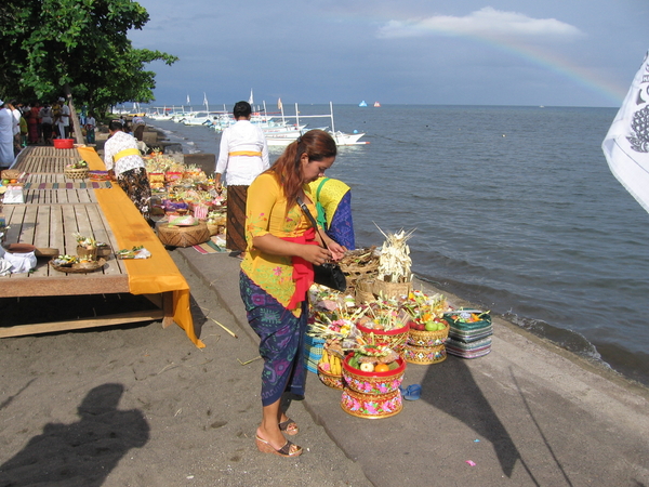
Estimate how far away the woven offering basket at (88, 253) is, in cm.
469.1
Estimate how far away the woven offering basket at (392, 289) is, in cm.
509.4
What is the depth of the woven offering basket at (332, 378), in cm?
391.2
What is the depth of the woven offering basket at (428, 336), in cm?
429.7
